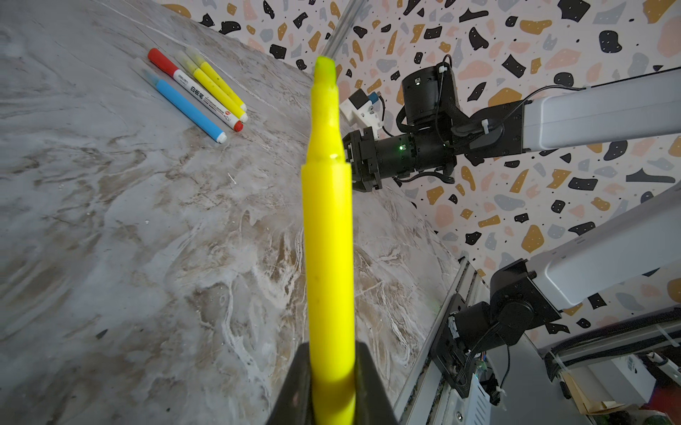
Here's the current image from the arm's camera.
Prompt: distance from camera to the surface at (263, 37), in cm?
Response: 63.8 cm.

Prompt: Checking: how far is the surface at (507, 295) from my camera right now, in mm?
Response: 334 mm.

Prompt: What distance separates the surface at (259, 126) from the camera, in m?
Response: 0.408 m.

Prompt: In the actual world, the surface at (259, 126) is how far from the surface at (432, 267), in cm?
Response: 43.0 cm.

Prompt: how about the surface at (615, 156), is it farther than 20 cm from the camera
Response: Yes.

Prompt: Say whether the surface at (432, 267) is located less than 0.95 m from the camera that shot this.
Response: Yes.

